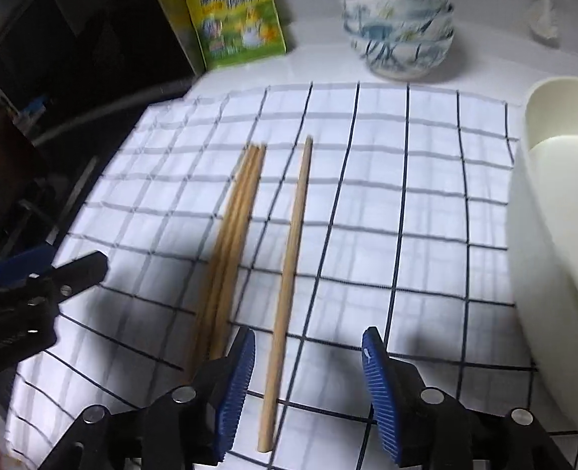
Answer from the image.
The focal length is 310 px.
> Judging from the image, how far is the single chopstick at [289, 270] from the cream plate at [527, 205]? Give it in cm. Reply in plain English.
The single chopstick at [289, 270] and the cream plate at [527, 205] are 14 cm apart.
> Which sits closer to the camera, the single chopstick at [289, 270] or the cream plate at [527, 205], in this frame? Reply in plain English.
Weighing the single chopstick at [289, 270] against the cream plate at [527, 205] for camera distance, the nearer is the cream plate.
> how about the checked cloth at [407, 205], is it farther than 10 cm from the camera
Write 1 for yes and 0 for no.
1
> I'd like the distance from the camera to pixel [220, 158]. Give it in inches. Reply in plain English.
Pixel [220, 158] is at a depth of 11 in.
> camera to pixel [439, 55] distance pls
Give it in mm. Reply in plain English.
From the viewpoint of this photo, pixel [439, 55] is 243 mm away.
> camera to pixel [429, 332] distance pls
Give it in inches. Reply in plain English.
In this image, the depth of pixel [429, 332] is roughly 6 in.
